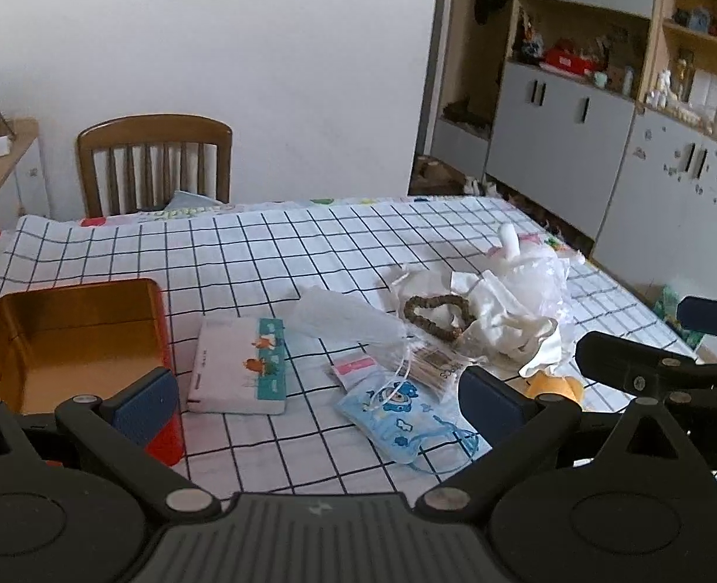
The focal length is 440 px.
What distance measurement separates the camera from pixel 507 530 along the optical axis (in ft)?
0.177

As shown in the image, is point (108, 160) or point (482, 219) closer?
point (482, 219)

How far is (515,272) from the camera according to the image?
49.7 centimetres

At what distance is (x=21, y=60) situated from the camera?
2.646 feet

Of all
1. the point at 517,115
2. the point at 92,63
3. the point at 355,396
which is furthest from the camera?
the point at 517,115

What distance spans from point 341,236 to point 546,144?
2.194 meters

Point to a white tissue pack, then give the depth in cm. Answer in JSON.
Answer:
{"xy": [240, 364], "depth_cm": 38.2}

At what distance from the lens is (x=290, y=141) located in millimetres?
1346

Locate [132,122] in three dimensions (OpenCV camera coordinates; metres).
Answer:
(-0.604, -0.451, 1.008)

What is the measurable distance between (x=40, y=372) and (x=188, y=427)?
0.606 feet

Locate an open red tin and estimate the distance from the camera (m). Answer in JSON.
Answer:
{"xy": [77, 337], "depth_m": 0.393}

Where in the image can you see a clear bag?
(340, 320)

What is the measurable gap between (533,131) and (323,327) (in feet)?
8.065

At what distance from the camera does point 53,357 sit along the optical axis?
0.374 m

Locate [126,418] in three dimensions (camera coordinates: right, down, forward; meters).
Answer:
(-0.057, 0.033, 0.096)

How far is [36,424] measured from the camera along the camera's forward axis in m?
0.075

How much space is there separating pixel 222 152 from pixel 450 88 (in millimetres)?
2587

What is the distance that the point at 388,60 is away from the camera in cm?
132.7

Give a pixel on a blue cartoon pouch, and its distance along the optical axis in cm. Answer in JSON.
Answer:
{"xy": [396, 417], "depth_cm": 37.4}

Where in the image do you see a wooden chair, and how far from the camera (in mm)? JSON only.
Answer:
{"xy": [156, 164], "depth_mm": 1137}

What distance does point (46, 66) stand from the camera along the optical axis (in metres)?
0.857

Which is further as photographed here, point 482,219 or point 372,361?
point 482,219
